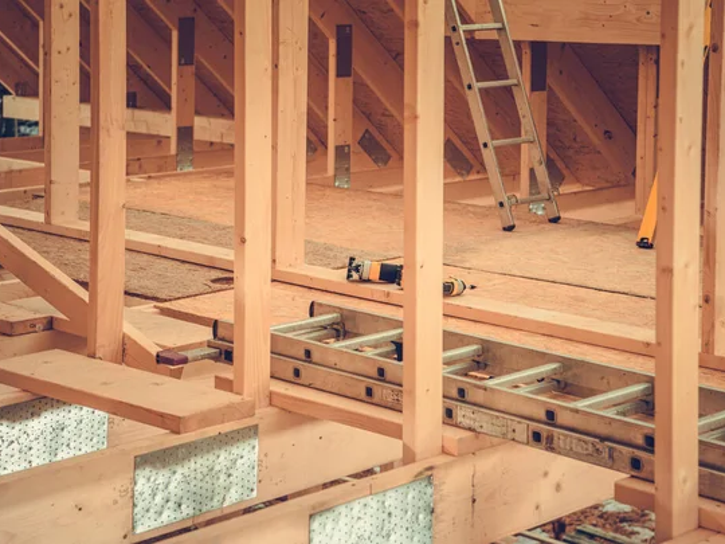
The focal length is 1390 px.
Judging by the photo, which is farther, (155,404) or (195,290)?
(195,290)

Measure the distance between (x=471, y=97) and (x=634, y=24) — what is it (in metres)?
0.72

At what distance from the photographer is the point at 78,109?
532 cm

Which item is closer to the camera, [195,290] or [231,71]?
[195,290]

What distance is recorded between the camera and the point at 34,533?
2.87m

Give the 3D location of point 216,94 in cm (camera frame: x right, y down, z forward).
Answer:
(-91, -110, 862)

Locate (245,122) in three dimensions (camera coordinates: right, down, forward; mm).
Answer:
(-275, -349, 3242)

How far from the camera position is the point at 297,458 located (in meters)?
3.37

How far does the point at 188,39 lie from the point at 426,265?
5239mm

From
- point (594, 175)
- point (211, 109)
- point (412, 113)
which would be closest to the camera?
point (412, 113)

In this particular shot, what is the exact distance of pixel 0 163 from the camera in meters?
6.60

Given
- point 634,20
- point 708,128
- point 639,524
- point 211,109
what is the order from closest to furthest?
point 708,128
point 639,524
point 634,20
point 211,109

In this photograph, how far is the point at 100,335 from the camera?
3704 mm

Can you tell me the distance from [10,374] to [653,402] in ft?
5.23

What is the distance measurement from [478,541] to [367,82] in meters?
4.48

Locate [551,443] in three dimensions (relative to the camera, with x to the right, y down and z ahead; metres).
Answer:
(0.40, 0.37, 2.96)

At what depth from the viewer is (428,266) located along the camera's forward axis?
9.74 ft

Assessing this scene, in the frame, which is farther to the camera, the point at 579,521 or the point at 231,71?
the point at 231,71

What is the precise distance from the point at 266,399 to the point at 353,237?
2123 millimetres

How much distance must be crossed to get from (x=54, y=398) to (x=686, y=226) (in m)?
1.66

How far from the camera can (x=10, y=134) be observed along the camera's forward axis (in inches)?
407

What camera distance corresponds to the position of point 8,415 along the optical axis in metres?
3.46

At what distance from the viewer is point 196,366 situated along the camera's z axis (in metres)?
3.92
